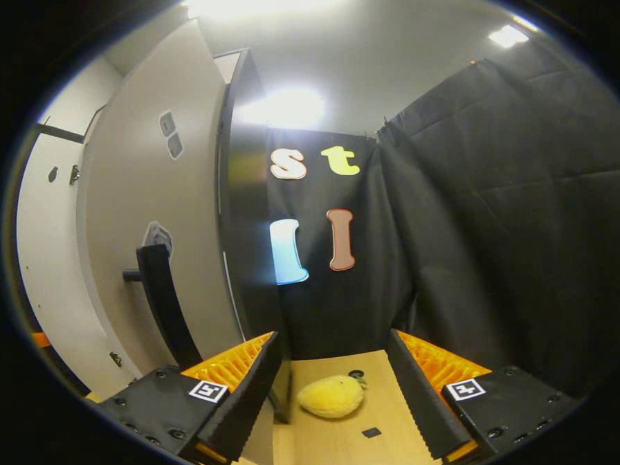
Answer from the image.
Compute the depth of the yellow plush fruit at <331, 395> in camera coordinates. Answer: ~0.431 meters
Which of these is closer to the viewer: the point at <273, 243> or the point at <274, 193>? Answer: the point at <273, 243>
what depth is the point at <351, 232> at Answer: ~1.109 meters
